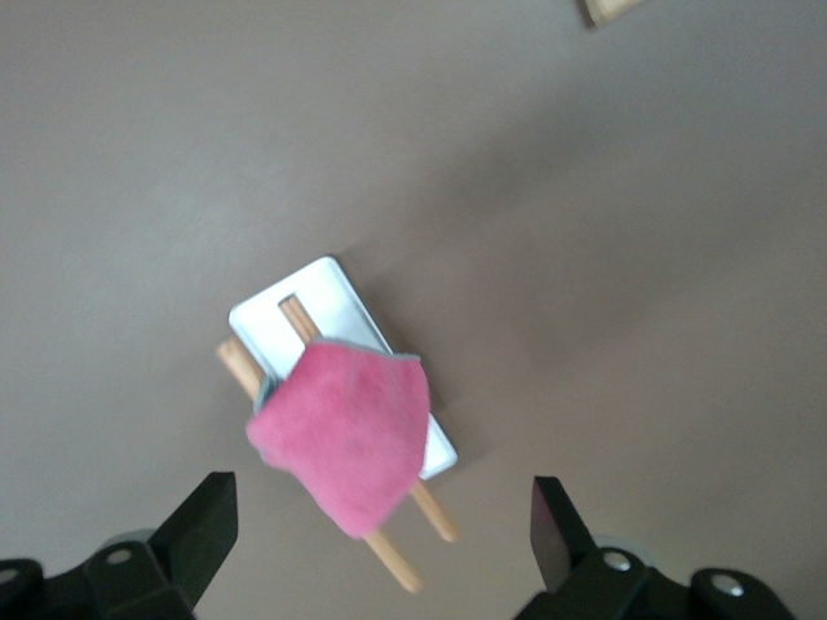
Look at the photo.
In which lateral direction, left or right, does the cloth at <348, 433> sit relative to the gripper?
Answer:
left
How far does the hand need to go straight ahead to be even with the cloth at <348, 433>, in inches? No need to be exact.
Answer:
7 in
